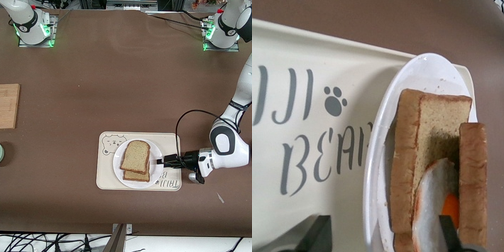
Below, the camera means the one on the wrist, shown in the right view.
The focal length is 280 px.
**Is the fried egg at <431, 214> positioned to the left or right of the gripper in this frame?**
right

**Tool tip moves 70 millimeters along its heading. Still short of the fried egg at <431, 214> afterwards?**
Nope

